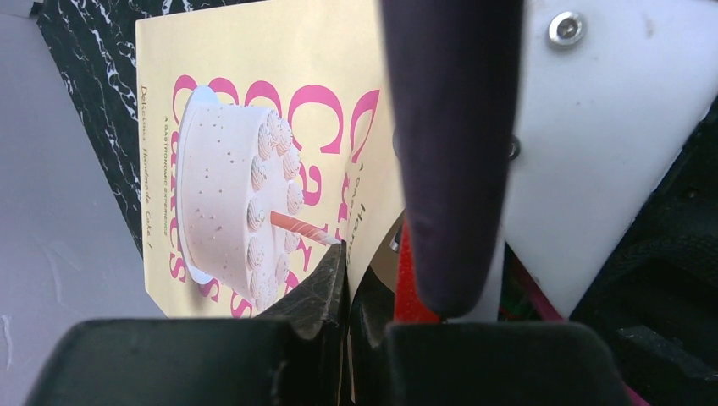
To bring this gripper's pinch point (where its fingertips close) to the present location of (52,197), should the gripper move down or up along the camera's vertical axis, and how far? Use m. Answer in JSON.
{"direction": "up", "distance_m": 0.031}

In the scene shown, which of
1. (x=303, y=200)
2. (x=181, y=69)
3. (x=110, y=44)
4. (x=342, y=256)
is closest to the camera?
(x=342, y=256)

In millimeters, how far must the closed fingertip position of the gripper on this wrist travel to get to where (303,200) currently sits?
39

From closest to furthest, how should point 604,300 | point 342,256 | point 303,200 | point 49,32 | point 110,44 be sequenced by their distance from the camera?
point 604,300 → point 342,256 → point 303,200 → point 110,44 → point 49,32

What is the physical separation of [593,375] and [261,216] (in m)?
0.17

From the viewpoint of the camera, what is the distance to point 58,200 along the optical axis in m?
0.49

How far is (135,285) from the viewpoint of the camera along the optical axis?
0.51 m

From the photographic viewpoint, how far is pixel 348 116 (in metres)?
0.15

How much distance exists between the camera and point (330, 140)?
163mm

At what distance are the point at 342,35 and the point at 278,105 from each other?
4.9 centimetres

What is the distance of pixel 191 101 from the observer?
221 mm

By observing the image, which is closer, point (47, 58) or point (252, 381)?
point (252, 381)

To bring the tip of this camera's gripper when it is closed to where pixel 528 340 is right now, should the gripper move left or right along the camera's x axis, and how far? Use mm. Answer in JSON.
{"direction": "right", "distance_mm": 18}

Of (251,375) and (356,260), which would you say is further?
(356,260)

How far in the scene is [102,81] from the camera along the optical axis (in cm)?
48.2

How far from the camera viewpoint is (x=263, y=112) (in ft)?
0.61

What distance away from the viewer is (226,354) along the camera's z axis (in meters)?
0.03

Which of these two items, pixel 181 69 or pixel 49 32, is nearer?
pixel 181 69

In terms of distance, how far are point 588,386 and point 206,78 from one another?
9.06 inches

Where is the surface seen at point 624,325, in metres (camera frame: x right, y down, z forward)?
(0.074, 0.032, 0.099)

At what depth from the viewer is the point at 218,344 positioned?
0.106 ft

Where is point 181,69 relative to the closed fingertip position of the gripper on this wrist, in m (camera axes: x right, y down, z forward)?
(-0.106, -0.105, 0.079)

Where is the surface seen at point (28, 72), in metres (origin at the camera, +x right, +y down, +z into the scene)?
(-0.480, -0.199, 0.535)

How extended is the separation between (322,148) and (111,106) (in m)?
0.45

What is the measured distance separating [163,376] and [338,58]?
147 millimetres

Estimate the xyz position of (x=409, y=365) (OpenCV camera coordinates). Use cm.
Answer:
(0.5, 1.4, 3.1)

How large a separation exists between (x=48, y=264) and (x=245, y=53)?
0.44 m
